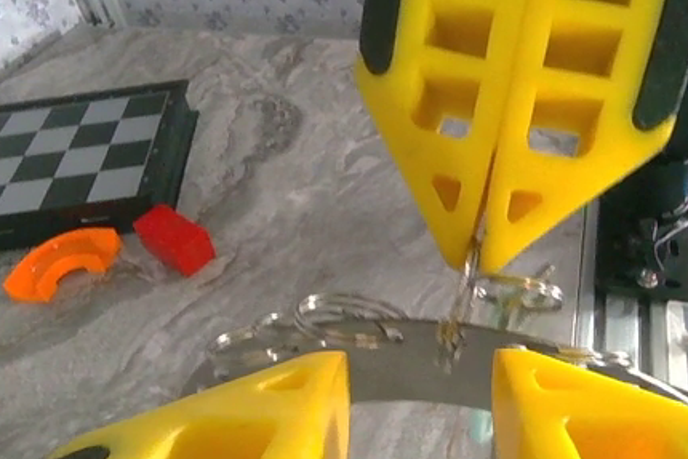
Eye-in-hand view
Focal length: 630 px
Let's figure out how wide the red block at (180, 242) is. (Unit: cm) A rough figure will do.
4 centimetres
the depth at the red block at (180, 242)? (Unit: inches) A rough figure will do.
19 inches
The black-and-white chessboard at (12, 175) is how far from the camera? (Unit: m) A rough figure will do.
0.55 metres
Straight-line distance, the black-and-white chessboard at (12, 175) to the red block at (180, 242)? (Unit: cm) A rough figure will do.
19 centimetres
